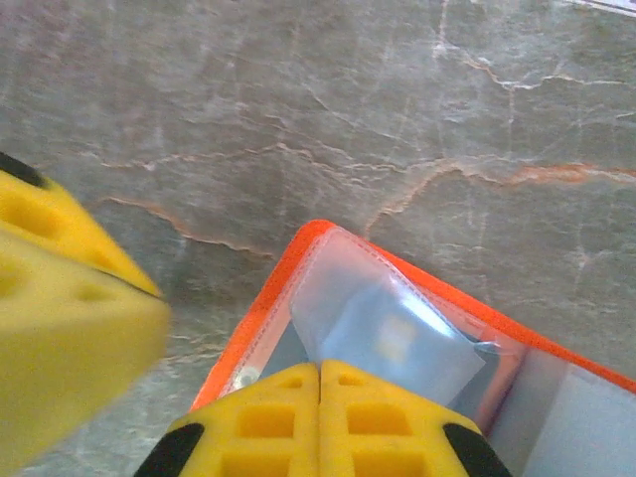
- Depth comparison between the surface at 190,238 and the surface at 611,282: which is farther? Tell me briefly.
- The surface at 190,238 is further.
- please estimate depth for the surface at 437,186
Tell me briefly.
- About 119 mm.
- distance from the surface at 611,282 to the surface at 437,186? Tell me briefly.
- They're about 54 mm apart.
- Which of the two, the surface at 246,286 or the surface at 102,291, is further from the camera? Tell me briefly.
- The surface at 246,286 sits farther back.
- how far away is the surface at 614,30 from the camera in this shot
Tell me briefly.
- I'd estimate 118 mm.
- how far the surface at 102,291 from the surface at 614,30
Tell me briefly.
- I'd say 155 mm.
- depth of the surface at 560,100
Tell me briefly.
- 117 mm, roughly.
